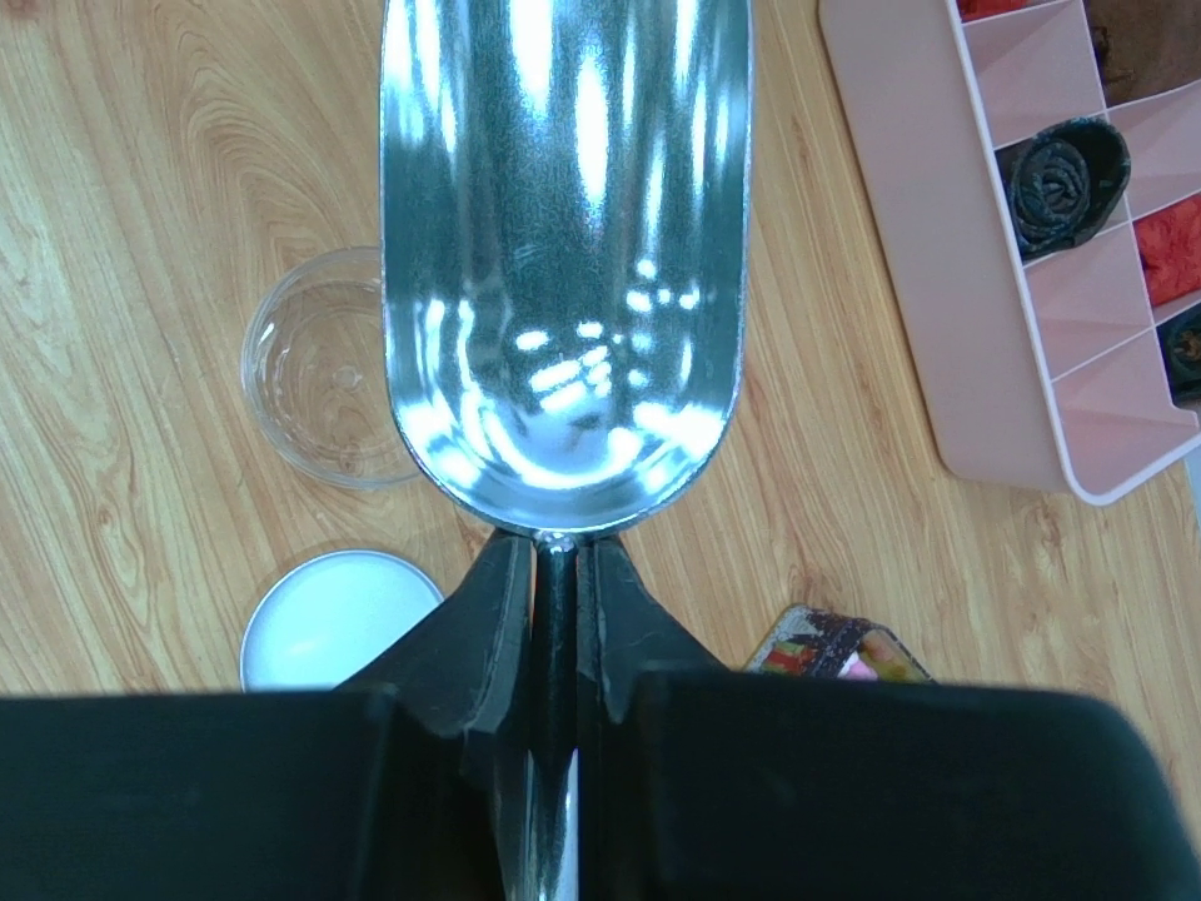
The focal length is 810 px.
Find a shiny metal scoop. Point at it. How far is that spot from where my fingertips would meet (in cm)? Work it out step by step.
Where the fingertips would meet: pixel (546, 540), depth: about 14.9 cm
Shiny metal scoop: pixel (563, 104), depth: about 10.9 cm
Ahead = object depth - fingertip depth = 10.9 - 14.9 = -4.0 cm
Right of the fingertips: about 0.2 cm
Down from the fingertips: about -6.3 cm
Total distance = sqrt(ahead^2 + right^2 + down^2) = sqrt((-4.0)^2 + 0.2^2 + (-6.3)^2) = 7.5 cm
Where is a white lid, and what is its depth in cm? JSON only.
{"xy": [340, 608], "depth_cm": 32.6}
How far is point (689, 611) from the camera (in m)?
0.398
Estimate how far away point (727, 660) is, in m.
0.408
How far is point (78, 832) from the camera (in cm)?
3.0
